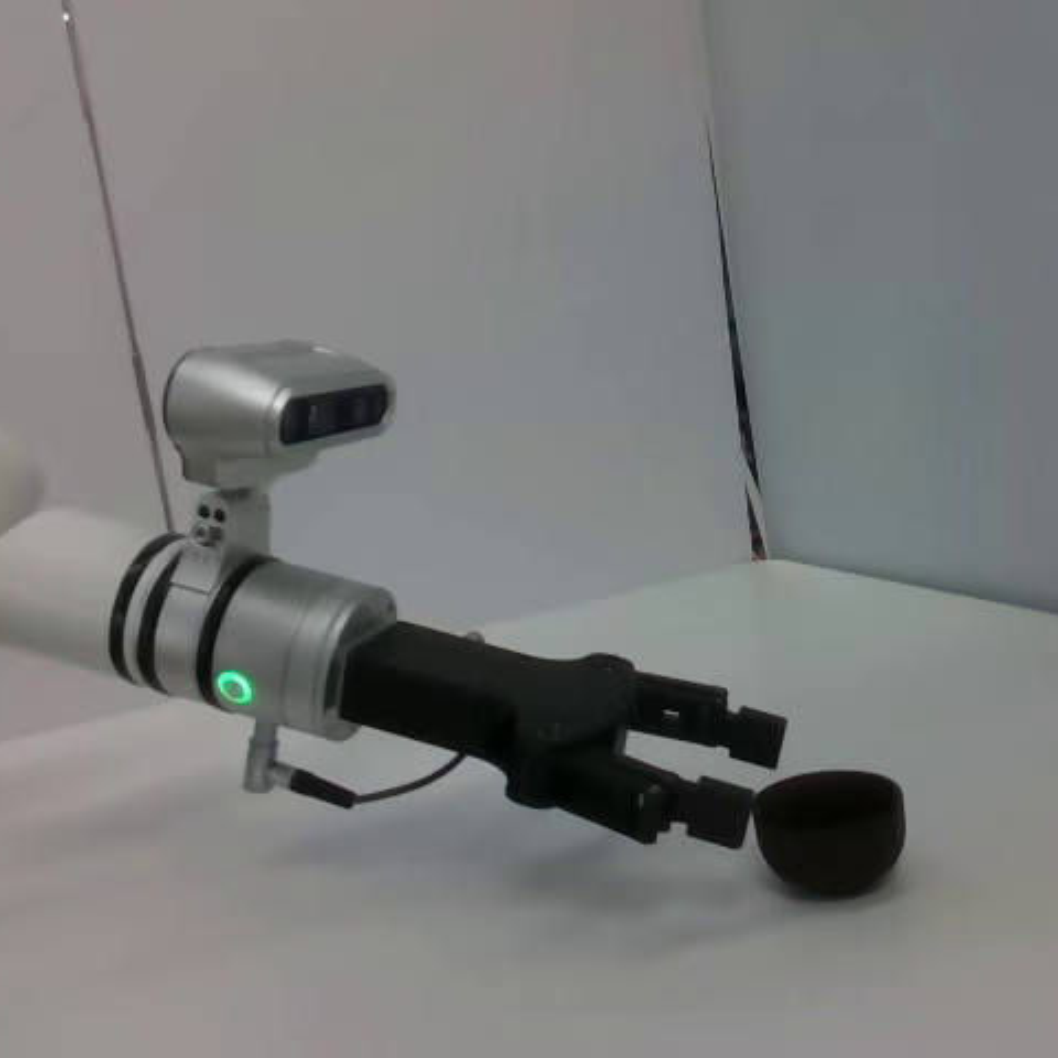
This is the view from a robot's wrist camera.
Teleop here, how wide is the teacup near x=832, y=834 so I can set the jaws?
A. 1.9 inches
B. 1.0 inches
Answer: A
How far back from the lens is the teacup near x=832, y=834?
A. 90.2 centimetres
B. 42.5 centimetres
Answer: B
